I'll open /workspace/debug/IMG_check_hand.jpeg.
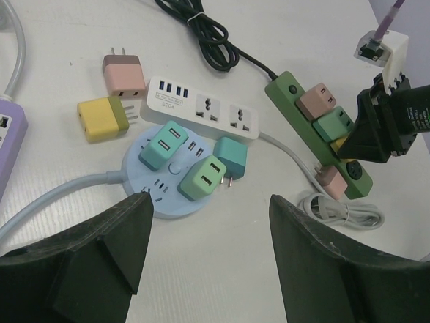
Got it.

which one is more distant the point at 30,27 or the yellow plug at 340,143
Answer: the yellow plug at 340,143
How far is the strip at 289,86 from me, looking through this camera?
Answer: approximately 0.454 m
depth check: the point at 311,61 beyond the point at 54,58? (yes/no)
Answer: yes
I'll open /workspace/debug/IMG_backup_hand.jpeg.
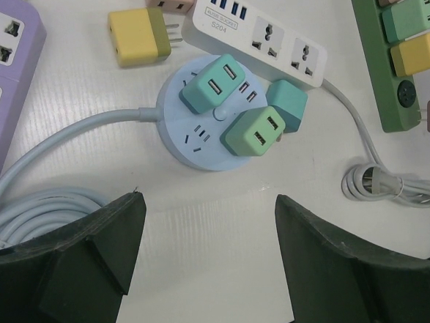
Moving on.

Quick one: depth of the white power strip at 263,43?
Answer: approximately 0.283 m
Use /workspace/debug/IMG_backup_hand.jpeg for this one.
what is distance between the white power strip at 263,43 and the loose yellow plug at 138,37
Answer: approximately 0.120 m
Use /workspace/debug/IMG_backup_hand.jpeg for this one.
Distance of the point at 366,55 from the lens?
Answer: approximately 0.382 m
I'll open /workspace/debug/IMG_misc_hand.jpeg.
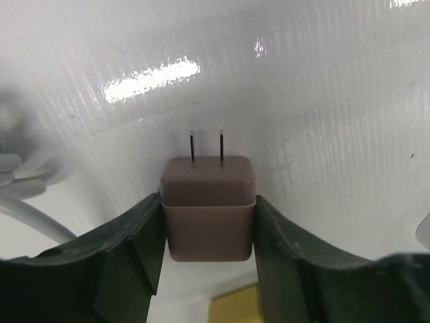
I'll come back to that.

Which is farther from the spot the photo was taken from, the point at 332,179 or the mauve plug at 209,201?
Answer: the point at 332,179
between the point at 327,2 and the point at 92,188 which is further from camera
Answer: the point at 92,188
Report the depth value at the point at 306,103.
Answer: approximately 0.133 m
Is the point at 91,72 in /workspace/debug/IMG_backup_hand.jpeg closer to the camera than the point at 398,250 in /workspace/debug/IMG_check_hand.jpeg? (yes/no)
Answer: yes
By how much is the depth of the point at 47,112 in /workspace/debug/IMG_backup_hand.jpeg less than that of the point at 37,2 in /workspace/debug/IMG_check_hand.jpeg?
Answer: 0.101 m
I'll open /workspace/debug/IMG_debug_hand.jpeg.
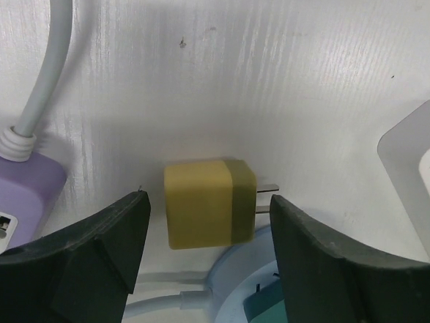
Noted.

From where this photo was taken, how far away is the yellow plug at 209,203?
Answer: approximately 0.136 m
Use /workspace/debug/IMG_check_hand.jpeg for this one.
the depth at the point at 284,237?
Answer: approximately 0.110 m
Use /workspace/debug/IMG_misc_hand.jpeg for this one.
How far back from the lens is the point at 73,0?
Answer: approximately 0.121 m
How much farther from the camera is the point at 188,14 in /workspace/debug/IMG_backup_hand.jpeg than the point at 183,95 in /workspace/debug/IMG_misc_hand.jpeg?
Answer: 0.139 m
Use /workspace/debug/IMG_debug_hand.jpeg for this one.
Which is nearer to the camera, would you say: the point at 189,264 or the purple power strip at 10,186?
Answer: the purple power strip at 10,186
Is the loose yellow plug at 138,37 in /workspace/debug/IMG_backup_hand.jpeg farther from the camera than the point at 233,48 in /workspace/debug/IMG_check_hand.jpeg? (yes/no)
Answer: no
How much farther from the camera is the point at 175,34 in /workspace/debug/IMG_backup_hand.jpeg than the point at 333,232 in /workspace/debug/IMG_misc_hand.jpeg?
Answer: 0.122 m
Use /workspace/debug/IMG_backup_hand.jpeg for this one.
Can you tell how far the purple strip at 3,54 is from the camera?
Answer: approximately 0.201 m
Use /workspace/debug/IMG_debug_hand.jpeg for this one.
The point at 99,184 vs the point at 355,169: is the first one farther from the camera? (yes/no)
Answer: no
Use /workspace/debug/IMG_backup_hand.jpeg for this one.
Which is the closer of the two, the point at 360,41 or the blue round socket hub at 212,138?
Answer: the blue round socket hub at 212,138
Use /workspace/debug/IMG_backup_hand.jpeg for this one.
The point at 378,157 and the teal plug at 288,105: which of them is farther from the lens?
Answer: the point at 378,157
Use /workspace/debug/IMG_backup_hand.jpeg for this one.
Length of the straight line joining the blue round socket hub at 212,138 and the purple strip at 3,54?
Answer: approximately 0.167 m
